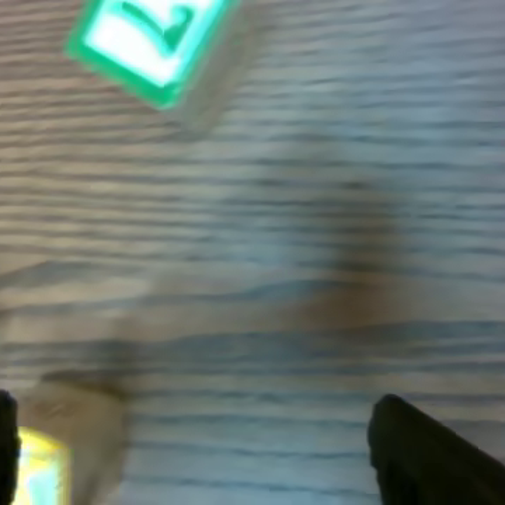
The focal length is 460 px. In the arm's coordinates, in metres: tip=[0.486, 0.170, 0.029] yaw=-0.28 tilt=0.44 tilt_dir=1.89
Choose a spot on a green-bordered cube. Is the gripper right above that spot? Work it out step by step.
Green-bordered cube: pixel (155, 44)
Going straight down, the gripper lands at: (235, 367)
Error right in the picture ≈ -0.012 m
Error up in the picture ≈ 0.078 m
Picture right, in the arm's axes = (cos(yaw), sin(yaw)) = (cos(-0.28), sin(-0.28)) = (0.961, -0.276)
Picture up, in the arm's axes = (-sin(yaw), cos(yaw)) = (0.276, 0.961)
Move = error right × picture right + error up × picture up = -0.012 × (0.961, -0.276) + 0.078 × (0.276, 0.961) = (0.010, 0.078) m
New position = tip + move = (0.486, 0.170) + (0.010, 0.078) = (0.496, 0.248) m
Distance to move = √(0.010² + 0.078²) = 0.079 m
Lined up (within 0.02 m)? 0.079 ≥ 0.02, so no
